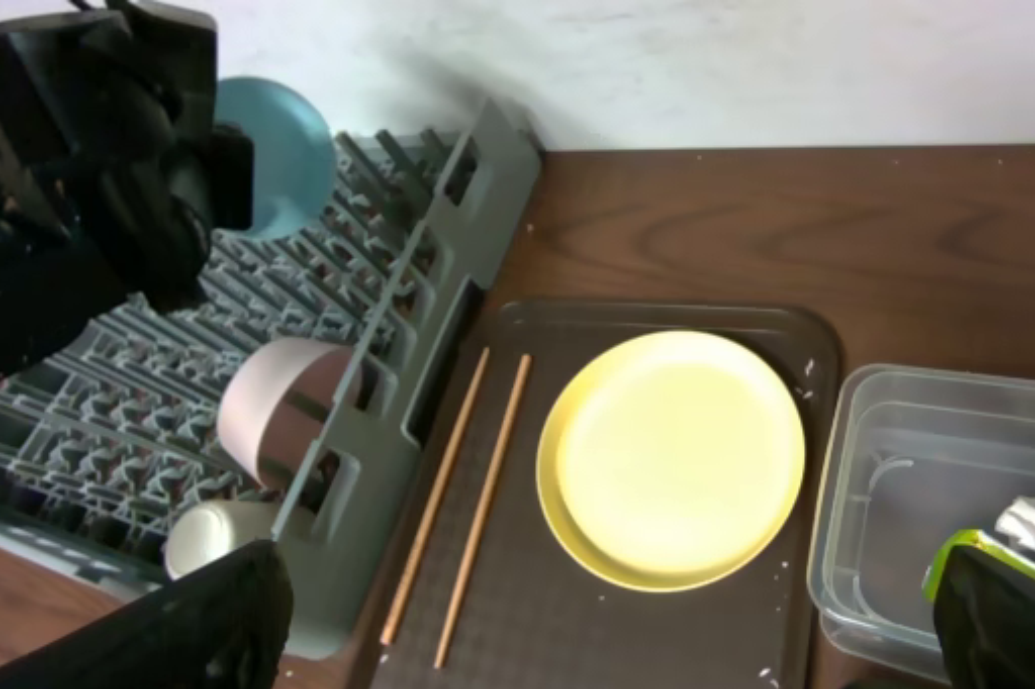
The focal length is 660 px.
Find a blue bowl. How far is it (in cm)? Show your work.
Location: (261, 108)
Edges: (263, 79), (295, 232)
Apparent size = √((295 - 263)² + (232 - 79)²) = 156 px
Physical size ≈ 10.6 cm
Depth = focal length × physical size / apparent size = 660 × 10.6 / 156 = 44.8 cm
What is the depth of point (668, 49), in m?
0.509
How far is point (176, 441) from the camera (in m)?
0.604
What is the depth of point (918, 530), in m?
0.391
